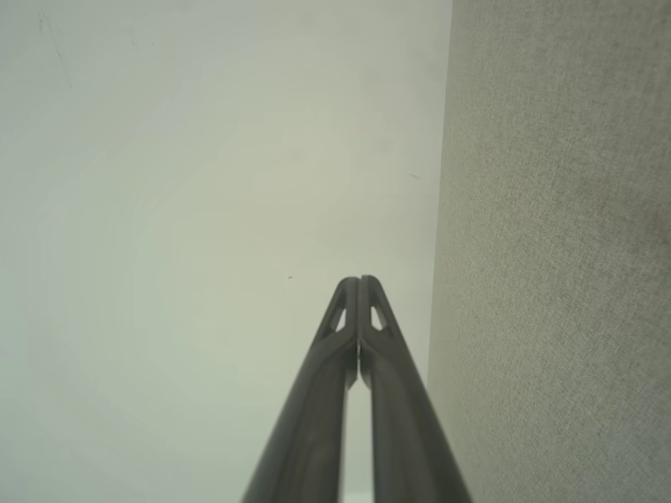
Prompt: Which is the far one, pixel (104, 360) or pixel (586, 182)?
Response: pixel (104, 360)

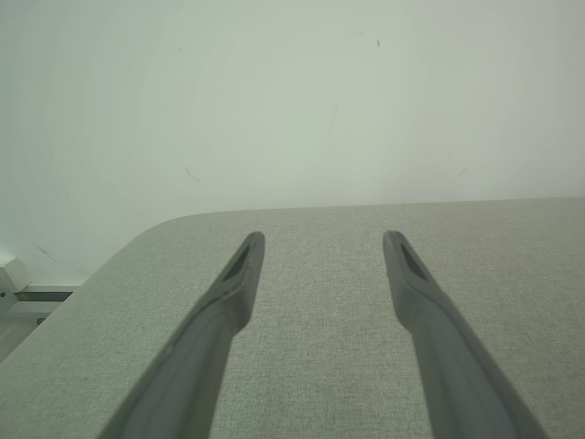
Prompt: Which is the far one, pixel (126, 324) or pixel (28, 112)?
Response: pixel (28, 112)

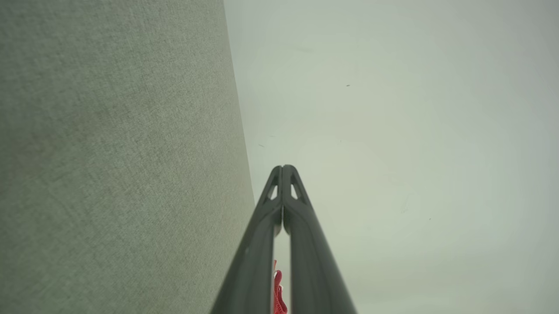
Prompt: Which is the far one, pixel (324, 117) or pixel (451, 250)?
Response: pixel (451, 250)

